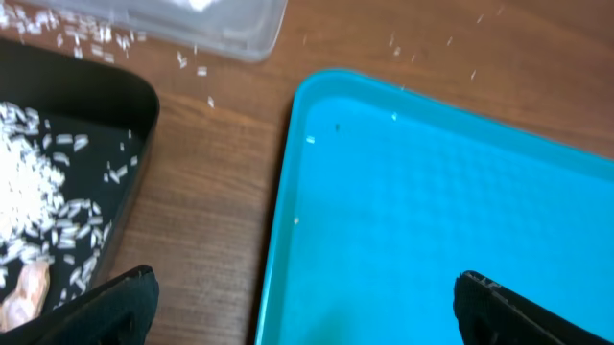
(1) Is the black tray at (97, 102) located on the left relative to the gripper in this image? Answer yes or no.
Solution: yes
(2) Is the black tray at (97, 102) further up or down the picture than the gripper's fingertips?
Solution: up
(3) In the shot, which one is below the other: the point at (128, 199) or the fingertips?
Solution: the fingertips
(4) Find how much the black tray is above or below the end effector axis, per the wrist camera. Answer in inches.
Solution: up: 1.4 inches
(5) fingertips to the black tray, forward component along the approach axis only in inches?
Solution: 3.7 inches
